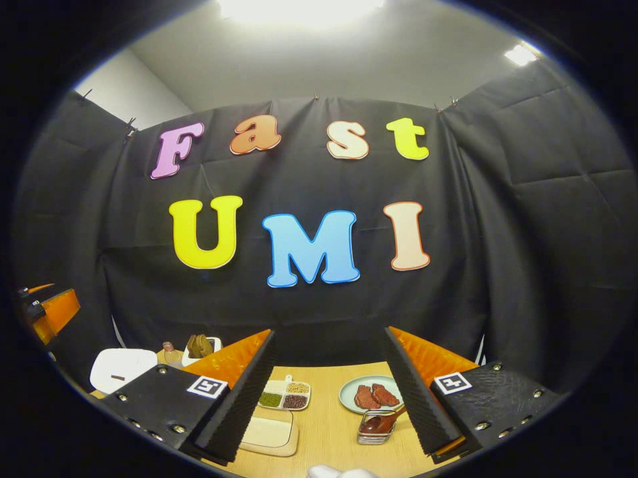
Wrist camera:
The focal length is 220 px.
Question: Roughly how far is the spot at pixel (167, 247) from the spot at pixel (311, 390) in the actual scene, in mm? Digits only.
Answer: 820

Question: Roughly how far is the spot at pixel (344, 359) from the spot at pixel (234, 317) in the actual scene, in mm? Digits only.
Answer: 481

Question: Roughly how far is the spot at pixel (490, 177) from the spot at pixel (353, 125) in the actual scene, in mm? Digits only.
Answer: 693

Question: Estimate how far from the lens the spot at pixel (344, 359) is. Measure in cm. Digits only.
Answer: 73.5

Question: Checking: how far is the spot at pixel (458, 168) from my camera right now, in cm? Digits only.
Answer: 83.7

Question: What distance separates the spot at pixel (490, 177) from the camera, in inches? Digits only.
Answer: 27.0

